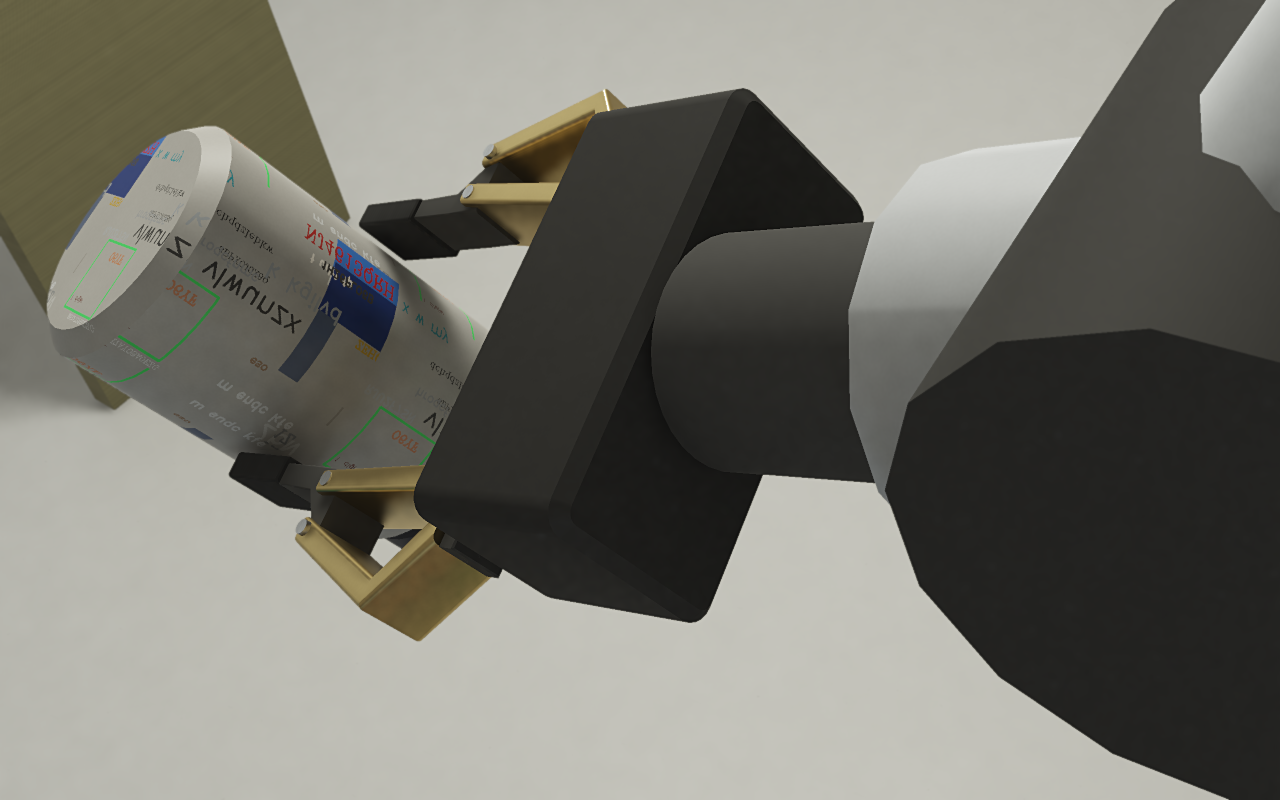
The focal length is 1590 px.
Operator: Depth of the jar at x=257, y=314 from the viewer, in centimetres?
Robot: 46.0 centimeters
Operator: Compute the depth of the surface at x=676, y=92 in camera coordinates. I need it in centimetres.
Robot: 280.6 centimeters
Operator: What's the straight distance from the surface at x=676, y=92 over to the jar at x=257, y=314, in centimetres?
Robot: 240.8 centimeters
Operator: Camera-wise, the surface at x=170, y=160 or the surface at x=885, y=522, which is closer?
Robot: the surface at x=170, y=160
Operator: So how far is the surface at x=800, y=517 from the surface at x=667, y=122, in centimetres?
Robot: 171.2 centimeters
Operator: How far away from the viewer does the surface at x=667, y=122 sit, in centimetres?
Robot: 39.1 centimeters
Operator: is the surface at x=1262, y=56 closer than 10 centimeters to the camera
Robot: nope
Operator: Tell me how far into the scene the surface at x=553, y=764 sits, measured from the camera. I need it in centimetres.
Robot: 187.5 centimeters
